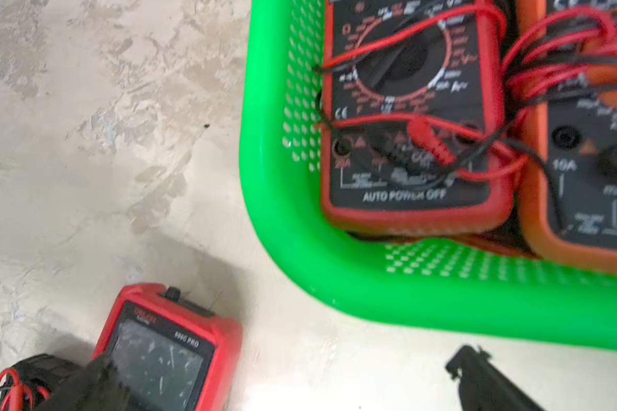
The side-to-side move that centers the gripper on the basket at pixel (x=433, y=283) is 5.7 cm right.
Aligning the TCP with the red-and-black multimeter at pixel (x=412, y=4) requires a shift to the right.
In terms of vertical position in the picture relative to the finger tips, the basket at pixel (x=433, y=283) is further up.
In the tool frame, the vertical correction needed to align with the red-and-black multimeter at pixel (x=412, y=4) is 8.2 cm up.
